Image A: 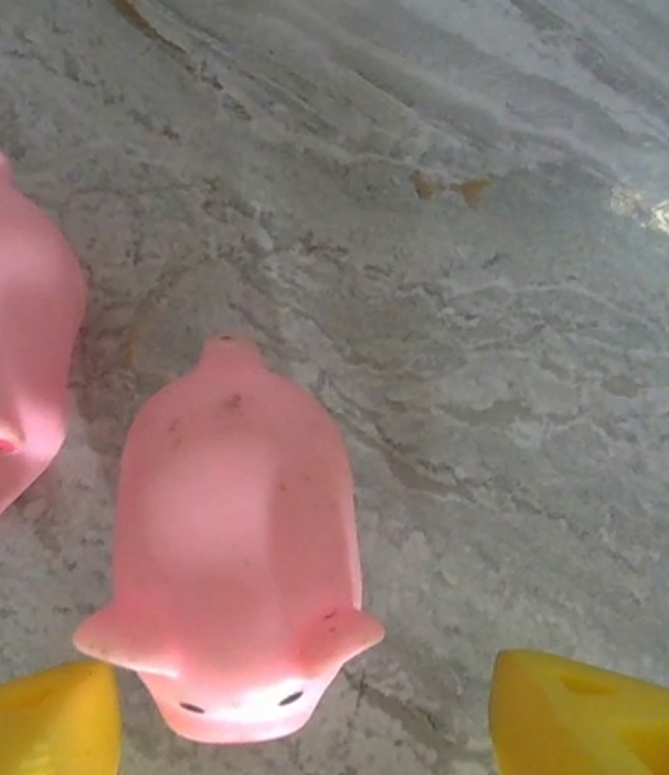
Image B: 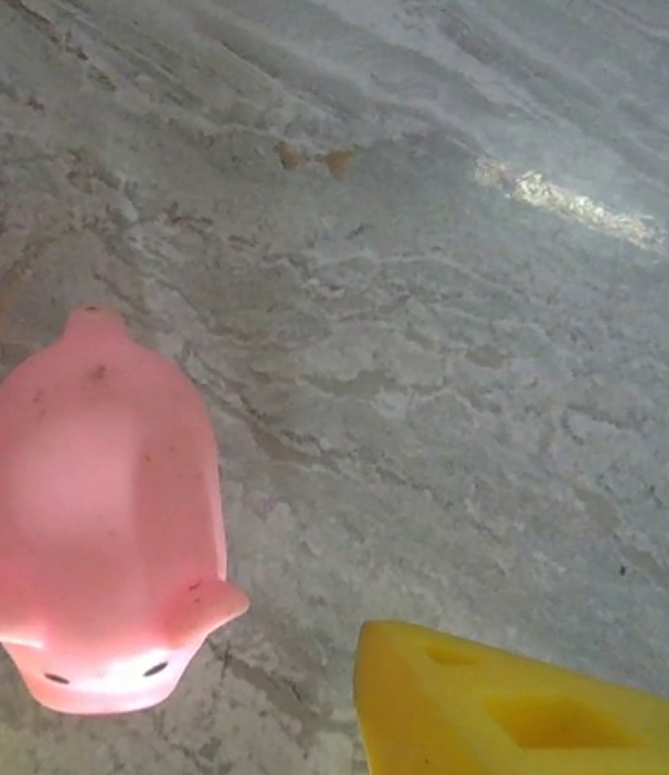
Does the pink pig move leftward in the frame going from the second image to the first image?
no
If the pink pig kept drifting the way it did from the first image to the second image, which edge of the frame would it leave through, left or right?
left
